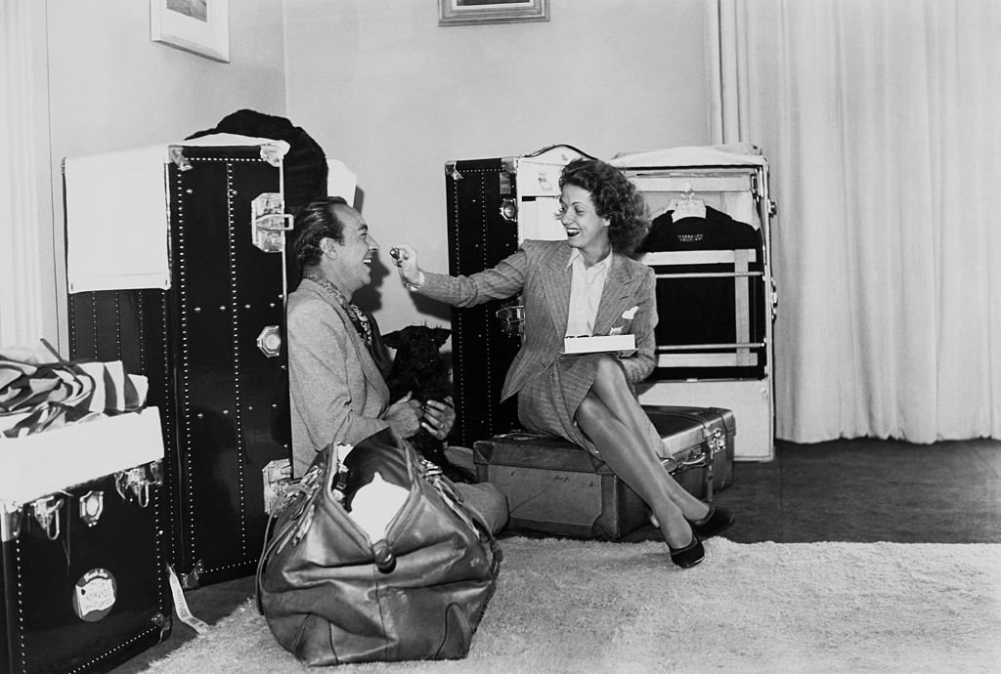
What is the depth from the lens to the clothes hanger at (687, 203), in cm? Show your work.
Opposite edges: (687, 183), (687, 218)
True size parallel to the image plane ≈ 15.2 cm
Apparent size = 218 − 183 = 35 px
Focal length ≈ 1050 px
Depth = focal length × true size ÷ apparent size = 1050 × 15.2 ÷ 35 = 456.0 cm
